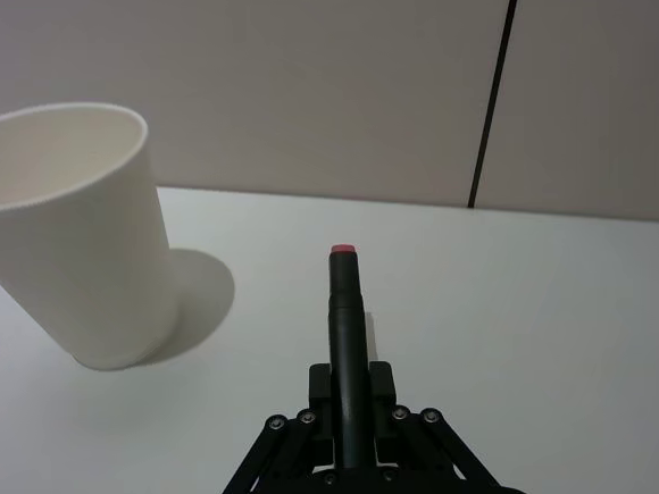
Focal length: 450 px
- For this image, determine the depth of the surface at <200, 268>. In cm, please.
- about 30.4 centimetres
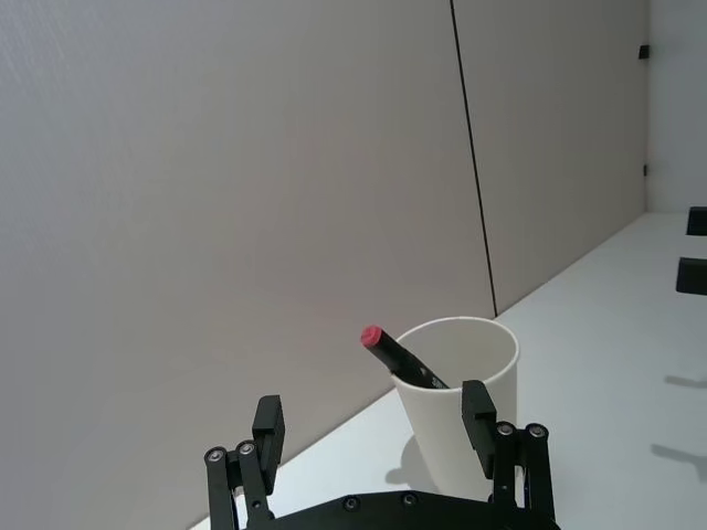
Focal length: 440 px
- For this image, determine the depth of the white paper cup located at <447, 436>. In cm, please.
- about 26.6 centimetres
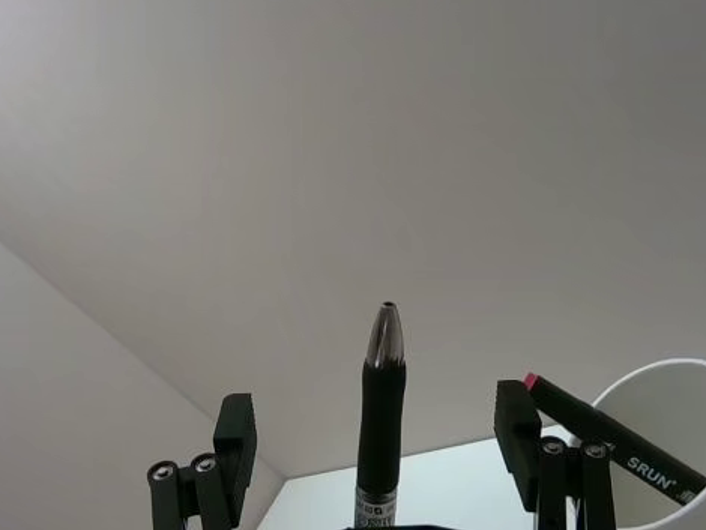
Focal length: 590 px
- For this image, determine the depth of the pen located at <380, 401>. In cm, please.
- about 15.1 centimetres
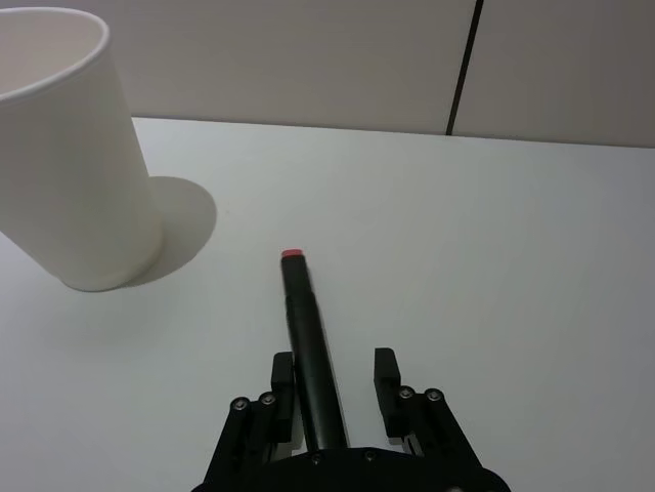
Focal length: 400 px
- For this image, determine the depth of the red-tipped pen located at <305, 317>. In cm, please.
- about 17.1 centimetres
